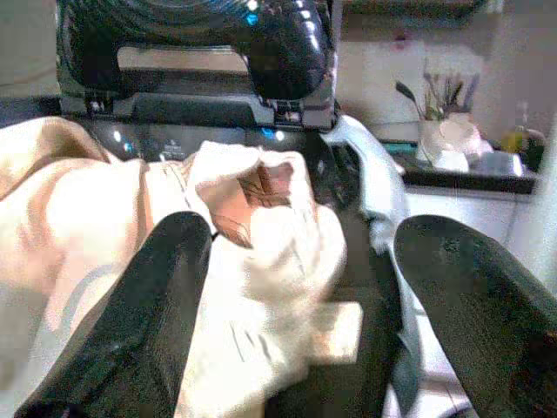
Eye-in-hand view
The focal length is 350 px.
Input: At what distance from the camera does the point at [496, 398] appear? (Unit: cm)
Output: 6.8
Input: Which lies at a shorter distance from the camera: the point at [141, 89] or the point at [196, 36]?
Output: point at [196, 36]
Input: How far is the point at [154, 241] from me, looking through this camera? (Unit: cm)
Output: 8.1
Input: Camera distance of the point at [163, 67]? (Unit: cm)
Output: 58.7
